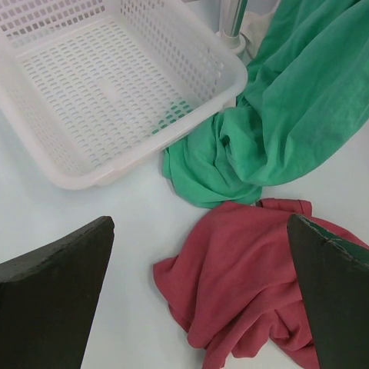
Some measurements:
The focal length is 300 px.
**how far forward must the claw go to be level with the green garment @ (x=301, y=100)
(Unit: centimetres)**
The remaining forward travel before the fingers are even with the green garment @ (x=301, y=100) is 19.5 centimetres.

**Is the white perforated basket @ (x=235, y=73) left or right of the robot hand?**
To grasp the white perforated basket @ (x=235, y=73), the jaws have to slide right.

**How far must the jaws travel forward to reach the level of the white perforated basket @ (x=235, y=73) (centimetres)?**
Along the gripper's pointing direction, the white perforated basket @ (x=235, y=73) lies ahead of the fingertips by 26.6 centimetres.

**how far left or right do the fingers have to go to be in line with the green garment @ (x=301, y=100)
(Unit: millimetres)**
In the left-right direction, the green garment @ (x=301, y=100) is displaced from the claw by 108 millimetres right.

